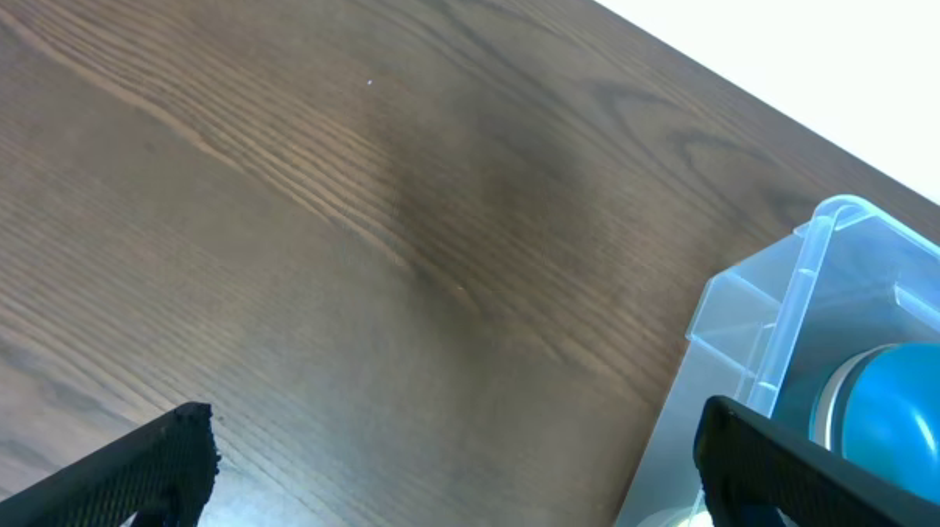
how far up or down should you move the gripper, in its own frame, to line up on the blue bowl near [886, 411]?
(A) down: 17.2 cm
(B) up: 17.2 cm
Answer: (A) down: 17.2 cm
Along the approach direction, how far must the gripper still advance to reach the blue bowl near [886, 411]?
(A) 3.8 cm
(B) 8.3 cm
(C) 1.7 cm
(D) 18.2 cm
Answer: (D) 18.2 cm
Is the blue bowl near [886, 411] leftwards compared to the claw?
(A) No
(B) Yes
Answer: (A) No
